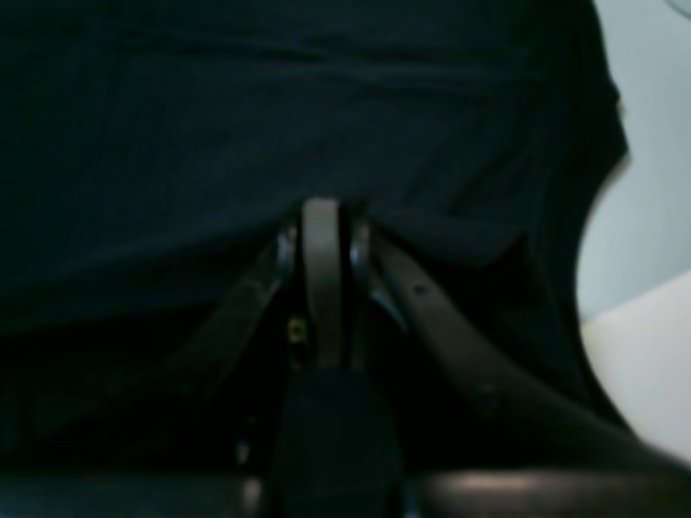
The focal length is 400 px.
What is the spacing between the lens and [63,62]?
19.3cm

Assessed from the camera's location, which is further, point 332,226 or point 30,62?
point 30,62

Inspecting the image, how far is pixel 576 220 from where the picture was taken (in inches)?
7.89

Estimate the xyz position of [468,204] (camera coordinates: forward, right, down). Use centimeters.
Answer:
(19.7, 6.1, -2.7)

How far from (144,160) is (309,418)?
0.469 ft

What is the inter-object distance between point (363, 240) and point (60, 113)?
18.2cm

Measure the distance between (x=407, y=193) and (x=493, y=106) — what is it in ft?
0.223

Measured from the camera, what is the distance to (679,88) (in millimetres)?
220

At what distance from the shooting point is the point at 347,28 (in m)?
0.209

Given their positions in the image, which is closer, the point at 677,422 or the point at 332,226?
the point at 332,226

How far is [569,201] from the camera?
0.202 m

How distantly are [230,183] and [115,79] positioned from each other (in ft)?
0.263

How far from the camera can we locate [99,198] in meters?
0.183

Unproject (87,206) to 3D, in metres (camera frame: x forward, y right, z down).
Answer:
(0.182, -0.121, -0.024)

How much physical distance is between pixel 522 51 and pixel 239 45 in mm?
151

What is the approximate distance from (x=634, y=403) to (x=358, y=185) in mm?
166

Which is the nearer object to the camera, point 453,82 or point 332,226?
point 332,226

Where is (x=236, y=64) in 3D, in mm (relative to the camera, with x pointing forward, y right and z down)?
(201, -56, -100)

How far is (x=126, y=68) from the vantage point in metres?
0.196

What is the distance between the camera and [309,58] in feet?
0.672

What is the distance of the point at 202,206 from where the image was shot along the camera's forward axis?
0.607 ft
